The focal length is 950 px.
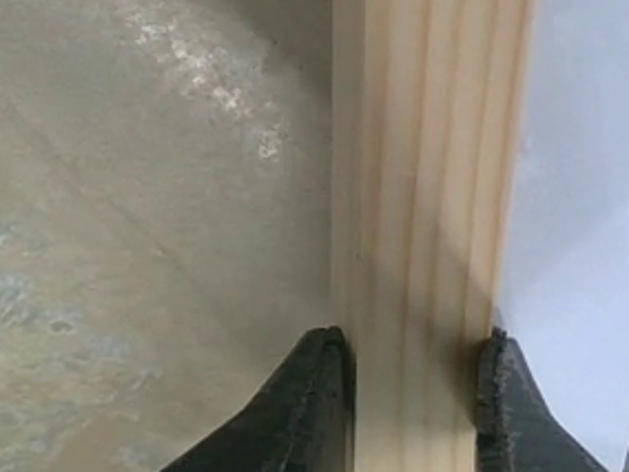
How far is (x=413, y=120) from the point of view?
0.12 metres

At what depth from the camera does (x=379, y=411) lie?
0.356ft

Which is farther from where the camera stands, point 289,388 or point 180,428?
point 180,428

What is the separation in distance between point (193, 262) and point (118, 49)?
50mm

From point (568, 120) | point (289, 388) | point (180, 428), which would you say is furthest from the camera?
point (180, 428)

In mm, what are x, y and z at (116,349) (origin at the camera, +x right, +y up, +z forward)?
(-41, -24, 212)

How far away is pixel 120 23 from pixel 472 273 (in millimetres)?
75

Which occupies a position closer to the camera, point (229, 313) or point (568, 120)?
point (568, 120)

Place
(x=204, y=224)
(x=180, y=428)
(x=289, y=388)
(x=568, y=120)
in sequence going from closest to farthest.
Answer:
(x=289, y=388)
(x=568, y=120)
(x=204, y=224)
(x=180, y=428)

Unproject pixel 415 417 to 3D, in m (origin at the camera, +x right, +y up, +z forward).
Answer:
(0.014, -0.025, 0.132)

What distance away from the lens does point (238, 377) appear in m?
0.22

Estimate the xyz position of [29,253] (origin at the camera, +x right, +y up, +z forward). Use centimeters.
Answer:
(-5.3, -0.3, 19.3)

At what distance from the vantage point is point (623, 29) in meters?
0.16

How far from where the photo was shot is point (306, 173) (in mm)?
187

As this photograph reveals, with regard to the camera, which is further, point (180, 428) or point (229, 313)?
point (180, 428)

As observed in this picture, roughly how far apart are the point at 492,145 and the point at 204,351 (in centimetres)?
11.4

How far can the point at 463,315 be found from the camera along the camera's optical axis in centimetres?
13.4

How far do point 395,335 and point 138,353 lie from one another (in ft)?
0.31

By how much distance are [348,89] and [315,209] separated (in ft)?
0.26

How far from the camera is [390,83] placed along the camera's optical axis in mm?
112

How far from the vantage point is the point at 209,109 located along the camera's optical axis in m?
0.18

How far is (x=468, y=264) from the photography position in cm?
12.9
